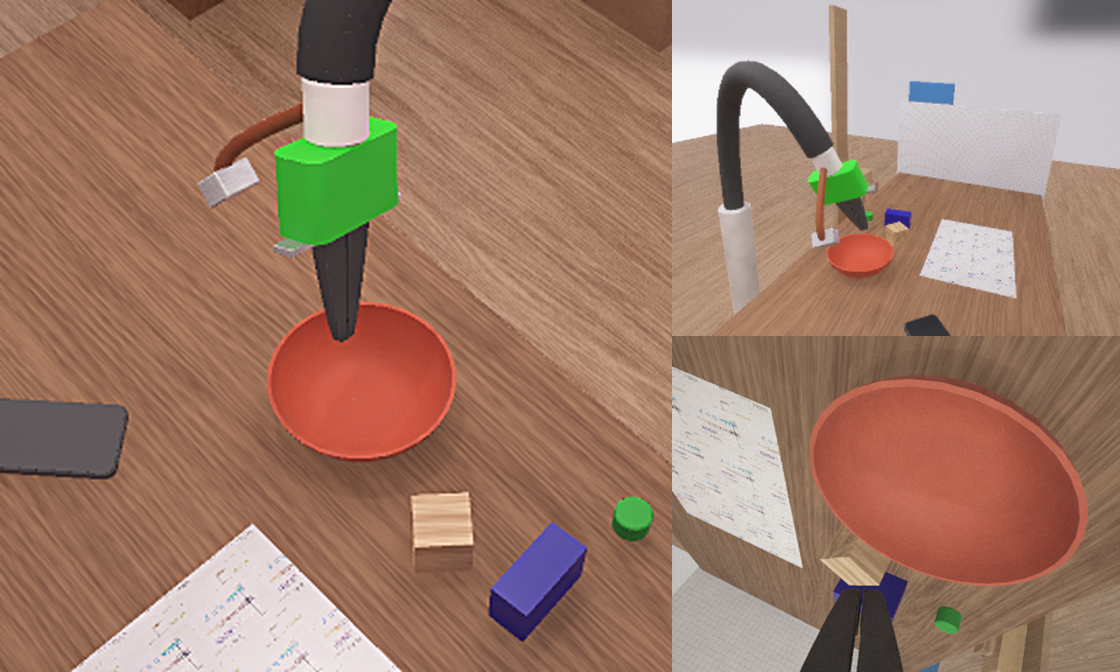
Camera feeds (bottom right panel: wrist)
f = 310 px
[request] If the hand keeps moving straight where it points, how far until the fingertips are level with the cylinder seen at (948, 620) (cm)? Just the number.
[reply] 12.5
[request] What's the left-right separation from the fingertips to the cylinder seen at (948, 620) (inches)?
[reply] right 2.9
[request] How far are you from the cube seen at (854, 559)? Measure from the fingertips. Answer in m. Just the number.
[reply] 0.136
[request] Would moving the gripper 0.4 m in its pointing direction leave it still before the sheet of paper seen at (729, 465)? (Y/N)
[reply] N.
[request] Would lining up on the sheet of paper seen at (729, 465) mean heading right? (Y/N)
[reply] N.
